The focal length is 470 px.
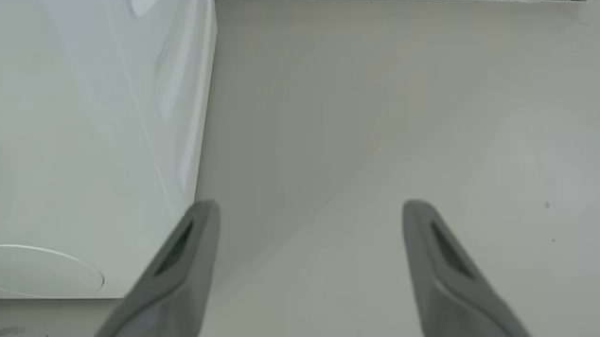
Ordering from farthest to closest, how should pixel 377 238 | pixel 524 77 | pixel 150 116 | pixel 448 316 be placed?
1. pixel 524 77
2. pixel 377 238
3. pixel 150 116
4. pixel 448 316

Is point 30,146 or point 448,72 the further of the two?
point 448,72

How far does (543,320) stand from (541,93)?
368 millimetres

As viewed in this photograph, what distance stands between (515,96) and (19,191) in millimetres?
647

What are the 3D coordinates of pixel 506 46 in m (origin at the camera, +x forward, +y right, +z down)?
(0.766, 0.339, -0.200)

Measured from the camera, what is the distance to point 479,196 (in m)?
0.57

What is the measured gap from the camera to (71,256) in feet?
1.24

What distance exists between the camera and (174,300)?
81 mm

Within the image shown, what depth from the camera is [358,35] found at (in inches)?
30.80

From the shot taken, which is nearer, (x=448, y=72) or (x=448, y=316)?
(x=448, y=316)

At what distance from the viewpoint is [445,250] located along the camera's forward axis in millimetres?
94

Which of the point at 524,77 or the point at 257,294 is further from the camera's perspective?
the point at 524,77

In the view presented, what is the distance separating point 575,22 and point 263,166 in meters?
0.63

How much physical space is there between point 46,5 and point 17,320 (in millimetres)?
380

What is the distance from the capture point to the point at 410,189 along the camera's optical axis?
0.58 m

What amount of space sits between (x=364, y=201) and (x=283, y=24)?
1.262 ft

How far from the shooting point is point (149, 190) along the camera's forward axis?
1.150 feet

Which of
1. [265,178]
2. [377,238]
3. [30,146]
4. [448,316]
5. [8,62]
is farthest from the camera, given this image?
[265,178]

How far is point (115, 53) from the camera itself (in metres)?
0.28

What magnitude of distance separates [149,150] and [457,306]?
30.9 centimetres

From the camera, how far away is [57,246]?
36.4cm

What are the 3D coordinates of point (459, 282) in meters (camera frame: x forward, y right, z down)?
(0.085, 0.030, 0.021)

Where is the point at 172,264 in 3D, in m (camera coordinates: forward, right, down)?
(0.090, -0.025, 0.019)
